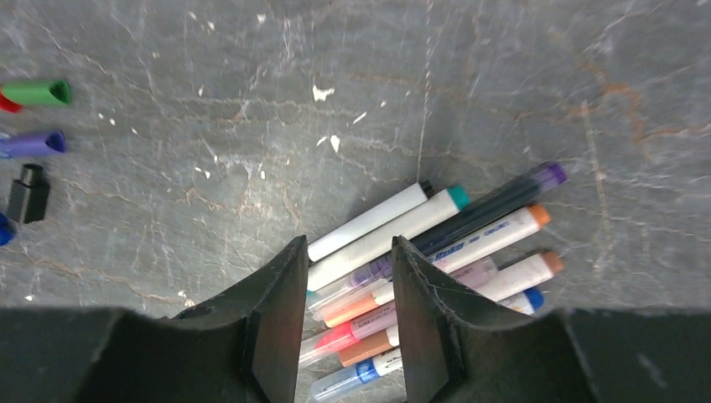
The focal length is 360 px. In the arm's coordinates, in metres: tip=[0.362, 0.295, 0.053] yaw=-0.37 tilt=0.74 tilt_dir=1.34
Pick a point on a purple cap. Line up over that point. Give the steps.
Purple cap: at (35, 143)
Spot straight below the gripper: (358, 226)
Offset right in the image ≈ -0.176 m
Offset up in the image ≈ 0.041 m
Image right, in the arm's axes = (cos(yaw), sin(yaw)) = (cos(-0.37), sin(-0.37)) = (0.932, -0.362)
Image up, in the arm's axes = (-sin(yaw), cos(yaw)) = (0.362, 0.932)
Move = offset right × image right + offset up × image up = -0.176 × (0.932, -0.362) + 0.041 × (0.362, 0.932) = (-0.149, 0.102) m
Goal = tip + move = (0.362, 0.295) + (-0.149, 0.102) = (0.213, 0.397) m
Distance to move = √((-0.149)² + 0.102²) = 0.181 m
Lined up to begin with (within 0.02 m)? 0.181 ≥ 0.02, so no
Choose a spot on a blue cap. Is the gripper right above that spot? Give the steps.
Blue cap: at (534, 295)
Spot straight below the gripper: (358, 226)
Offset right in the image ≈ 0.086 m
Offset up in the image ≈ -0.032 m
Image right, in the arm's axes = (cos(yaw), sin(yaw)) = (cos(-0.37), sin(-0.37)) = (0.932, -0.362)
Image up, in the arm's axes = (-sin(yaw), cos(yaw)) = (0.362, 0.932)
Move = offset right × image right + offset up × image up = 0.086 × (0.932, -0.362) + (-0.032) × (0.362, 0.932) = (0.069, -0.061) m
Goal = tip + move = (0.362, 0.295) + (0.069, -0.061) = (0.431, 0.234) m
Distance to move = √(0.069² + (-0.061)²) = 0.092 m
Lined up (within 0.02 m)? 0.092 ≥ 0.02, so no
